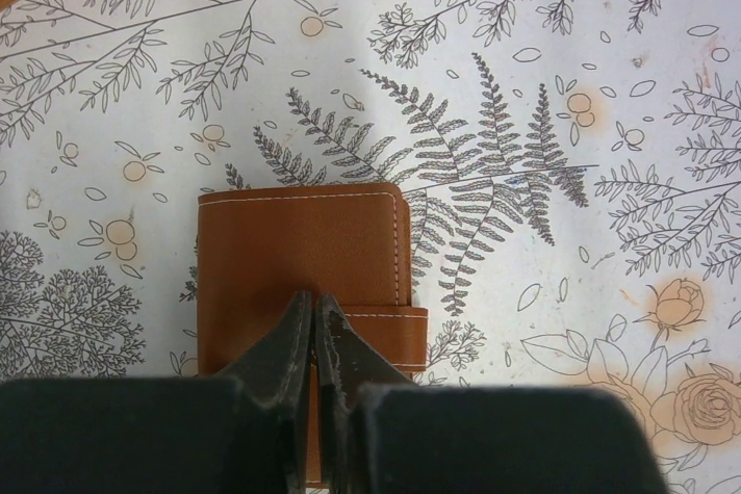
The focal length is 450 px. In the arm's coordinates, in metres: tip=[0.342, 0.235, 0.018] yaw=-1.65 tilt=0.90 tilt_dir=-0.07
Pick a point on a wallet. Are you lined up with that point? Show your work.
Wallet: pixel (316, 238)
Going straight down, the gripper lands at: (315, 299)
Error right in the image ≈ 0.001 m
Error up in the image ≈ 0.021 m
Image right, in the arm's axes = (cos(yaw), sin(yaw)) = (cos(-1.65), sin(-1.65)) = (-0.079, -0.997)
Image up, in the arm's axes = (-sin(yaw), cos(yaw)) = (0.997, -0.079)
Move = error right · image right + error up · image up = 0.001 · (-0.079, -0.997) + 0.021 · (0.997, -0.079) = (0.021, -0.003) m
Goal = tip + move = (0.342, 0.235) + (0.021, -0.003) = (0.363, 0.232) m
Length of the move = √(0.021² + (-0.003)²) = 0.021 m
Lined up (within 0.02 m)? 0.021 ≥ 0.02, so no
